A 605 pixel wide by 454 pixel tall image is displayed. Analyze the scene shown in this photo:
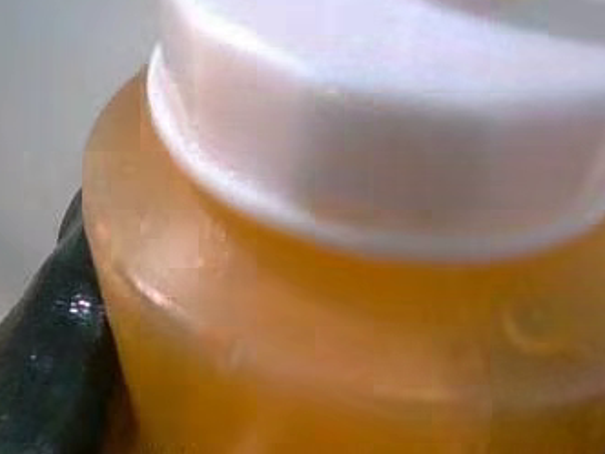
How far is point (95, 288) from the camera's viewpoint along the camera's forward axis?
0.203 ft

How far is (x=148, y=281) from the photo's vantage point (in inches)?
2.37

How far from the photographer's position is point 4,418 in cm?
5.6

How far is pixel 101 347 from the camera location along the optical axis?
0.06 m

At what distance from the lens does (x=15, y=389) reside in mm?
58

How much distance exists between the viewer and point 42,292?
0.06 m

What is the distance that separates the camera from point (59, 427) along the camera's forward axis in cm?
5.7
